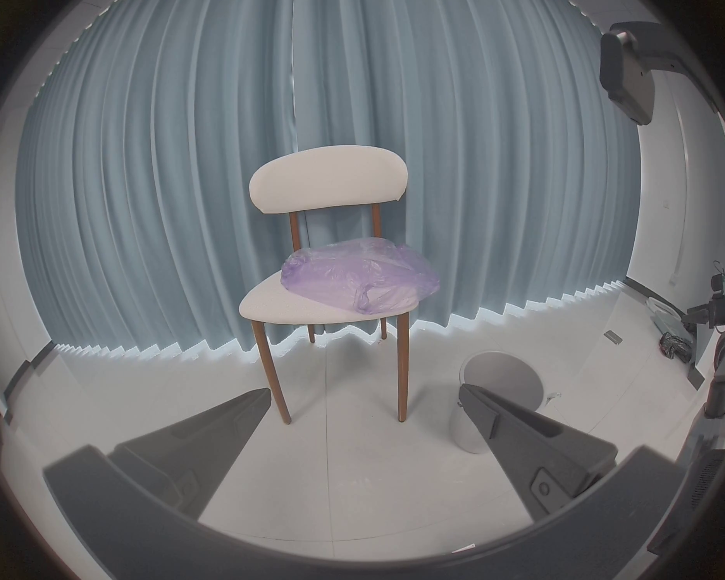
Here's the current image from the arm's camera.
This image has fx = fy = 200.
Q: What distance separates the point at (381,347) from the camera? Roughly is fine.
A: About 874 millimetres
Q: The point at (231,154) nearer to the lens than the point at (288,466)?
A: No
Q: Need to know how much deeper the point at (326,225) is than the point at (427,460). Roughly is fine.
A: About 280 millimetres
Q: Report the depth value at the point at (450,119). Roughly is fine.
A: About 555 millimetres
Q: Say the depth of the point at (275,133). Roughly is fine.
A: About 549 millimetres
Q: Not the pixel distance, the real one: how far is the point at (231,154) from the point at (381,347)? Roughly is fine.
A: About 951 millimetres
